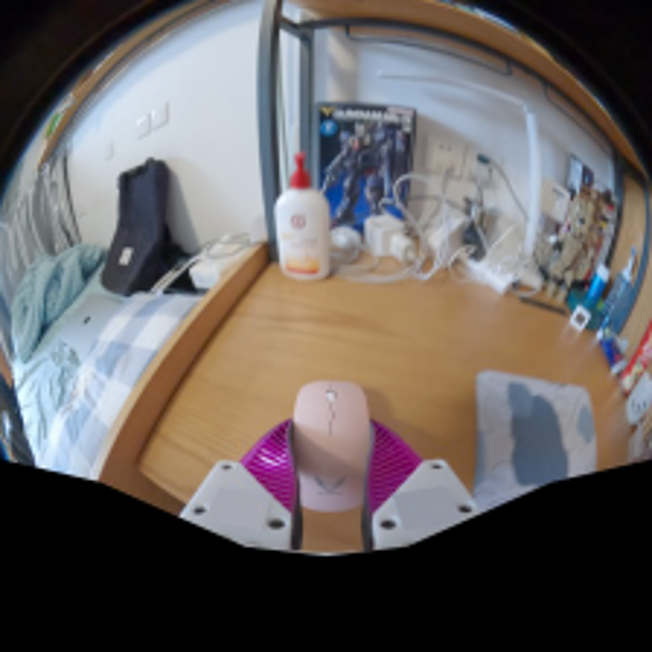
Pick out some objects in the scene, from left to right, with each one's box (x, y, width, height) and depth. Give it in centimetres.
1. black bag: [102, 157, 70, 140], 64.0 cm
2. white pump bottle: [274, 151, 58, 128], 33.9 cm
3. Gundam model box: [317, 102, 99, 128], 40.5 cm
4. robot model figure: [323, 122, 85, 105], 41.5 cm
5. white charger: [364, 212, 52, 53], 45.5 cm
6. white cable: [393, 169, 58, 110], 43.6 cm
7. white cable: [413, 169, 38, 110], 41.5 cm
8. white power strip: [466, 259, 49, 35], 41.0 cm

